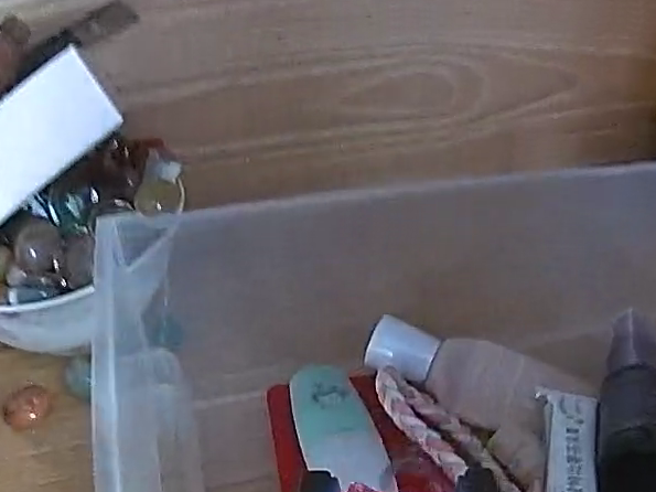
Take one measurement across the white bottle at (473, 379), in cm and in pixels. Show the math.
True size: about 2.9 cm
Opposite edges: (458, 416), (490, 342)
Apparent size = sqrt((490 - 458)^2 + (416 - 342)^2) = 81 px
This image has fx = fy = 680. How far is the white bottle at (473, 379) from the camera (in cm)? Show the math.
Depth = focal length * true size / apparent size = 680 * 2.9 / 81 = 24.3 cm
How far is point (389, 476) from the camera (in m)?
0.195
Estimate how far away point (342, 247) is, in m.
0.227
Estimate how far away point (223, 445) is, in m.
0.227
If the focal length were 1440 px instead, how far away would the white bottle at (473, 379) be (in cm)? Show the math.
Depth = focal length * true size / apparent size = 1440 * 2.9 / 81 = 51.6 cm
